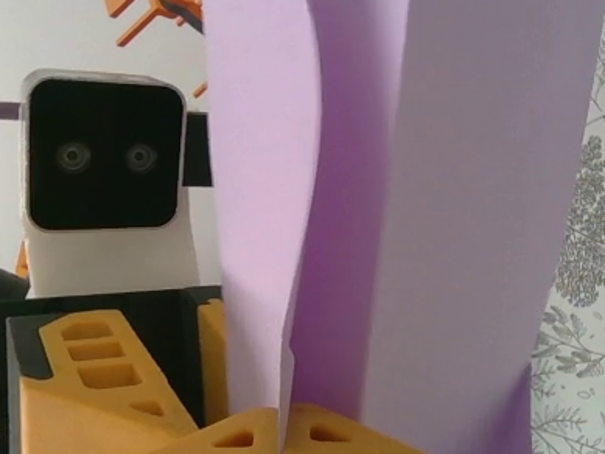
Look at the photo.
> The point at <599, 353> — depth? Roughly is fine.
approximately 0.35 m
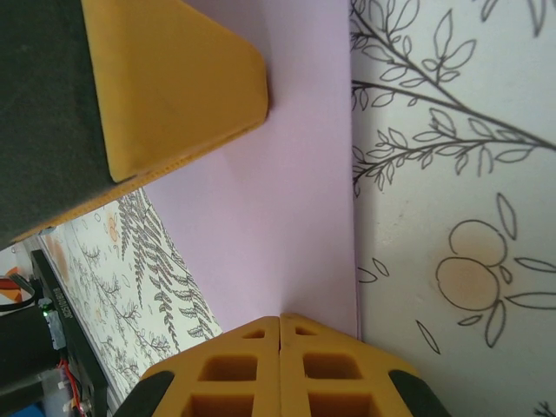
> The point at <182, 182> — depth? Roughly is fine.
approximately 0.12 m
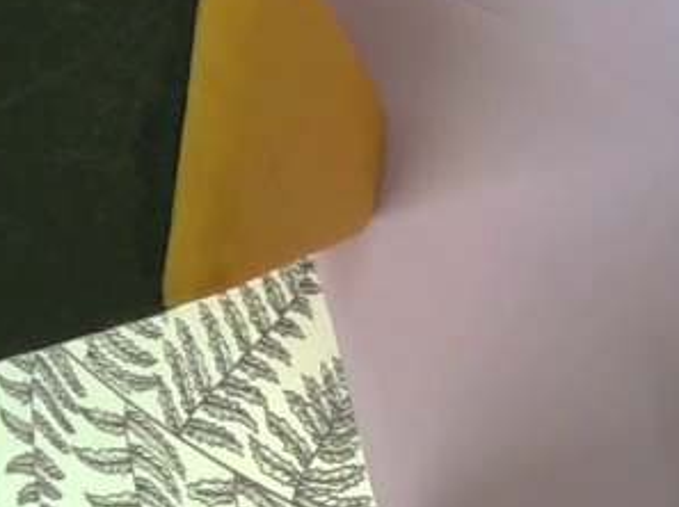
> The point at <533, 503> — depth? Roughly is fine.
approximately 0.10 m
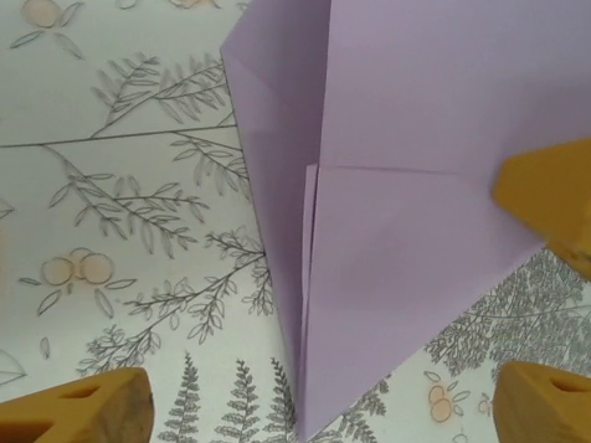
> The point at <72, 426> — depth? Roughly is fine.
approximately 0.07 m
